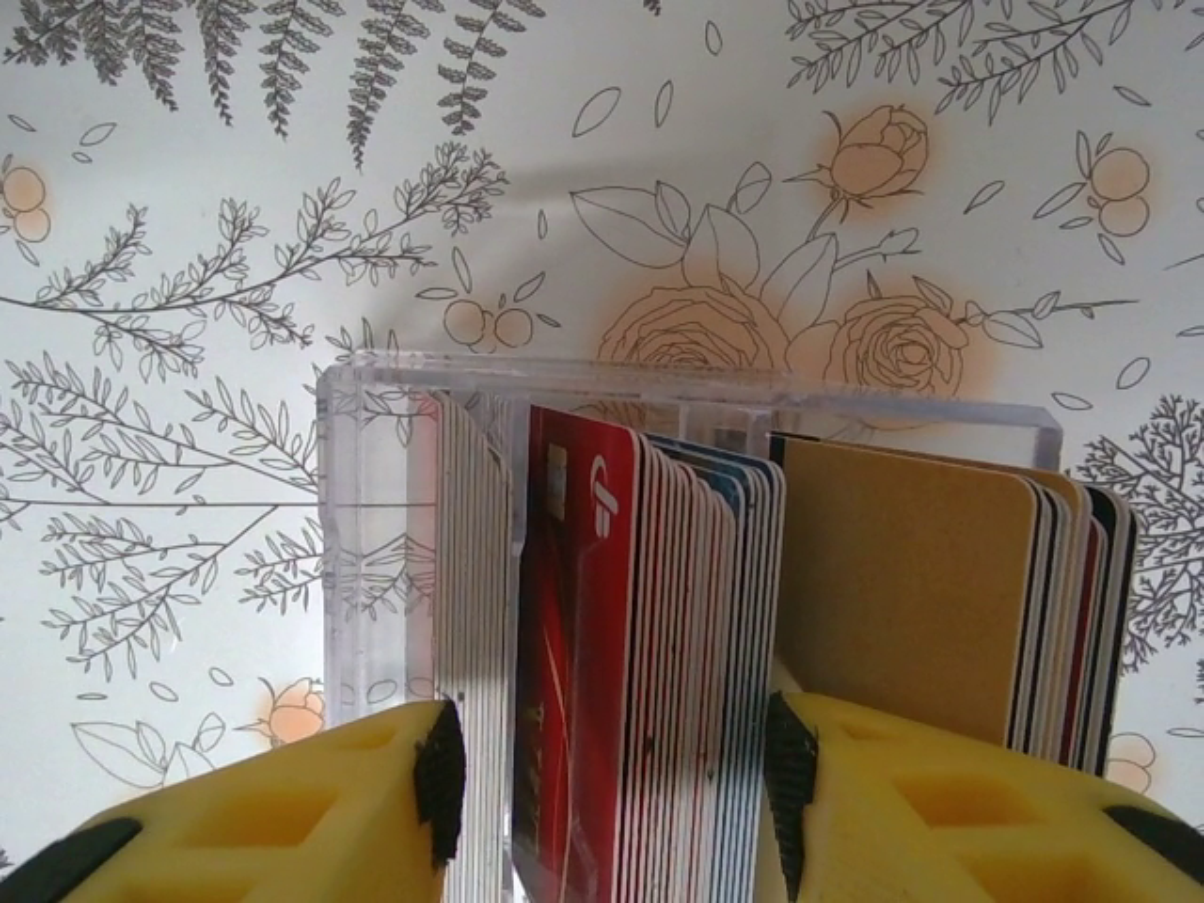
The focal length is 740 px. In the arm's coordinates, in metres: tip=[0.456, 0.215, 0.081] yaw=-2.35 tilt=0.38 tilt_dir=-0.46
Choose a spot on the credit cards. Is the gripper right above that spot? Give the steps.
Credit cards: at (574, 659)
Spot straight below the gripper: (616, 730)
Error right in the picture ~ -0.006 m
Error up in the picture ~ 0.009 m
Picture right, in the arm's axes = (cos(yaw), sin(yaw)) = (cos(-2.35), sin(-2.35)) = (-0.703, -0.711)
Picture up, in the arm's axes = (-sin(yaw), cos(yaw)) = (0.711, -0.703)
Move = error right * picture right + error up * picture up = -0.006 * (-0.703, -0.711) + 0.009 * (0.711, -0.703) = (0.011, -0.002) m
Target = tip + move = (0.456, 0.215) + (0.011, -0.002) = (0.467, 0.213) m
Length of the move = sqrt(0.011**2 + (-0.002)**2) = 0.011 m
Lined up (within 0.02 m)? 0.011 < 0.02, so yes
